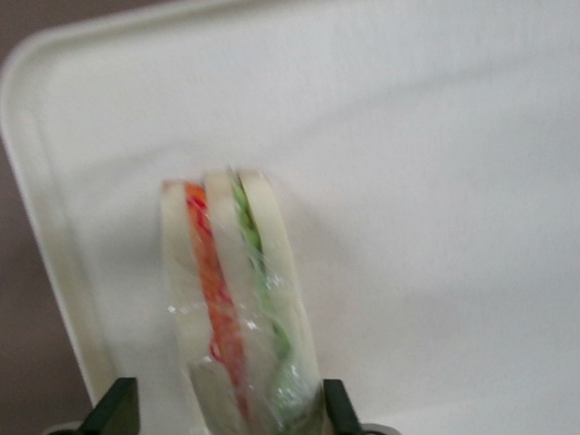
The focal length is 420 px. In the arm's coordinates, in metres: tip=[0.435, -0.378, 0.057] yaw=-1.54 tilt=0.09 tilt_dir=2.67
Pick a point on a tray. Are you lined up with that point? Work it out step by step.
Tray: pixel (426, 130)
Where the gripper would land: (232, 393)
Gap right in the picture: about 0.084 m
Gap up in the picture: about 0.099 m
Picture right, in the arm's axes = (cos(yaw), sin(yaw)) = (cos(-1.54), sin(-1.54)) = (0.031, -1.000)
Picture up, in the arm's axes = (-sin(yaw), cos(yaw)) = (1.000, 0.031)
Move = gap right * picture right + gap up * picture up = 0.084 * (0.031, -1.000) + 0.099 * (1.000, 0.031) = (0.102, -0.081) m
Goal = tip + move = (0.435, -0.378) + (0.102, -0.081) = (0.537, -0.459) m
Distance to move = sqrt(0.102^2 + (-0.081)^2) = 0.130 m
Lined up (within 0.02 m)? 0.130 >= 0.02, so no
